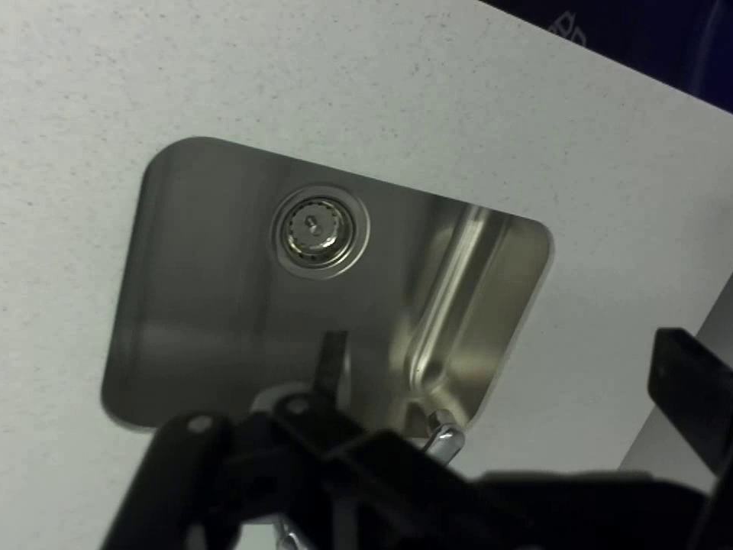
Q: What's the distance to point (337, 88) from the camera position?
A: The camera is separated from point (337, 88) by 419 millimetres.
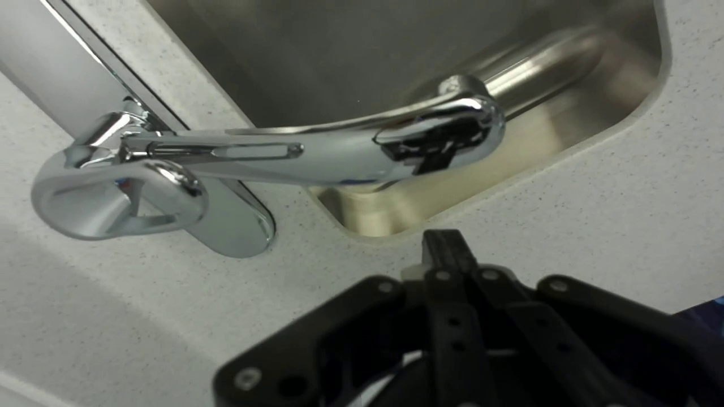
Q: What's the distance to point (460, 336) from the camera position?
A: The camera is separated from point (460, 336) by 92 millimetres.
